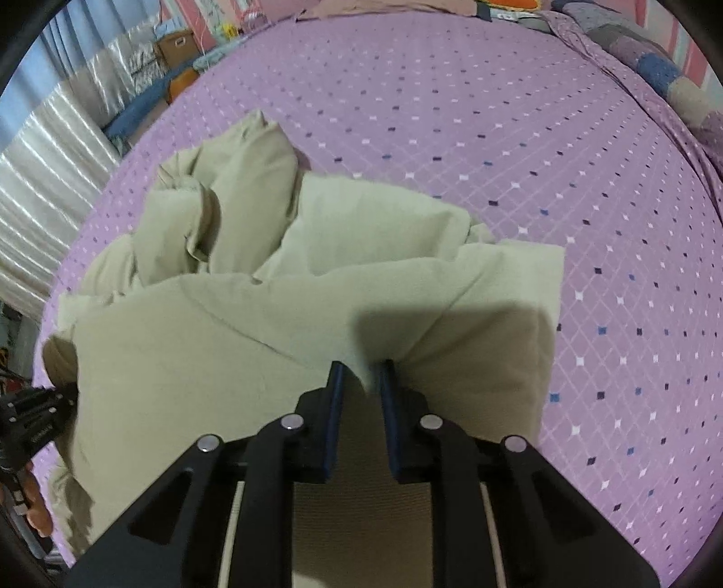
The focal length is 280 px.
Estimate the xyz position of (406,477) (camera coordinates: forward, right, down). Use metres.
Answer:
(0.063, 0.012, 0.048)

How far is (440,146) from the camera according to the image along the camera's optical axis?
0.24 metres

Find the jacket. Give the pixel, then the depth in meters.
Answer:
(270, 326), 0.123 meters

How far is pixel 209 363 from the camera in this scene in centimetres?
11.9

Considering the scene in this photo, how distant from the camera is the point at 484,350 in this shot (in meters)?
0.12

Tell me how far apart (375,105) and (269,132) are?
0.17m

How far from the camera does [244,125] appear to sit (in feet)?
0.70

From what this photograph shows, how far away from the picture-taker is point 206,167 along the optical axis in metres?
0.22

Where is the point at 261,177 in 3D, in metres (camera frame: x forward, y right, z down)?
(0.190, -0.078, -0.093)

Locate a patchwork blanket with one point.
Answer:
[654, 68]

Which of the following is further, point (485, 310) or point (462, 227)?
point (462, 227)

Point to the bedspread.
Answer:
(542,158)

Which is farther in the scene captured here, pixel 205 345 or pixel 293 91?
pixel 293 91

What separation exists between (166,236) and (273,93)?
34.2 centimetres

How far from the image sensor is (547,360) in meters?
0.12

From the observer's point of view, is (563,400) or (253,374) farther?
(563,400)

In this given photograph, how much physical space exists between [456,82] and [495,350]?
38.8 centimetres

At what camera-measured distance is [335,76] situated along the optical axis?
346mm

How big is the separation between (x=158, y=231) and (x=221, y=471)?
0.20 m

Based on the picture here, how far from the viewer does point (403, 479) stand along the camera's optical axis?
0.06m
